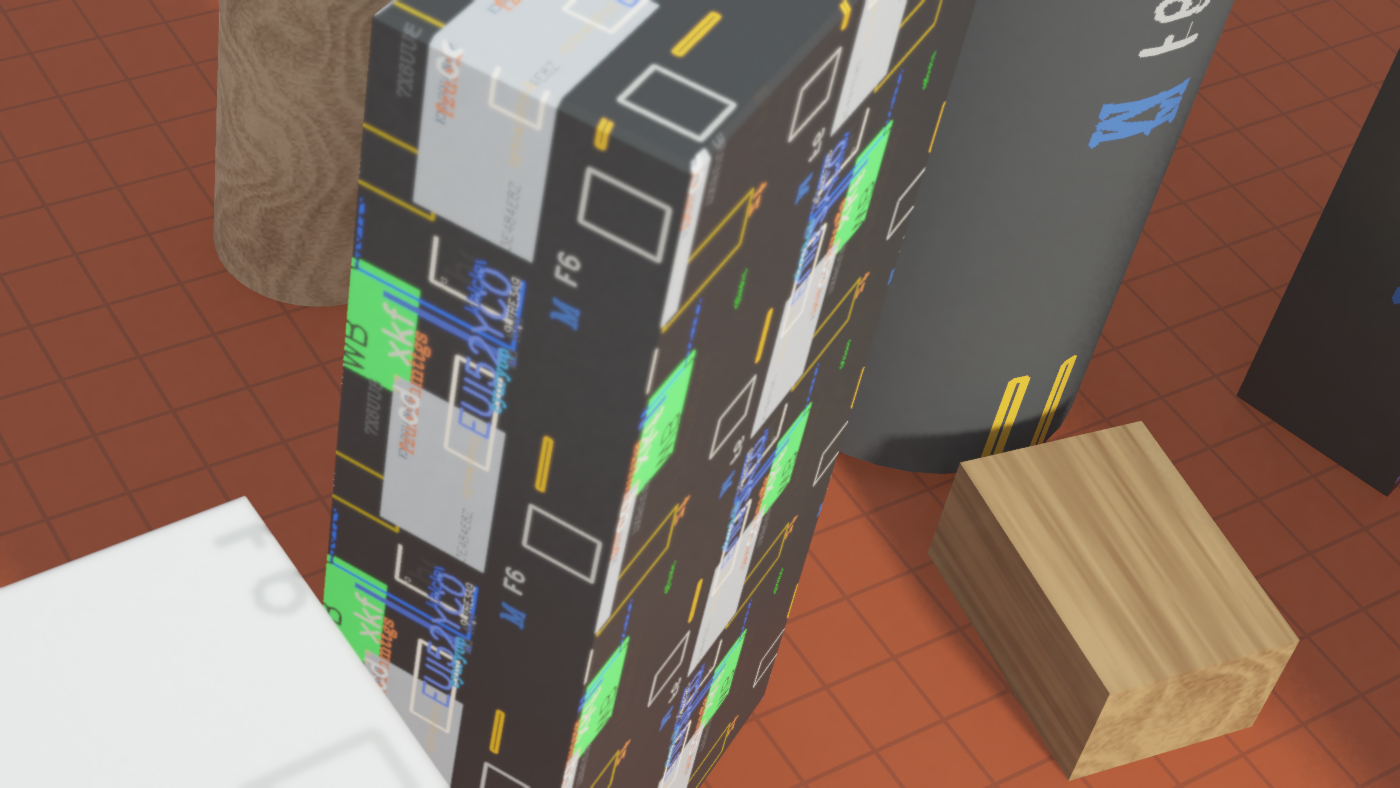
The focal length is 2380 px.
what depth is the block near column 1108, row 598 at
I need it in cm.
41.2 centimeters
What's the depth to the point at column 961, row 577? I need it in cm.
43.7 centimeters
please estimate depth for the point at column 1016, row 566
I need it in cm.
41.8 centimeters
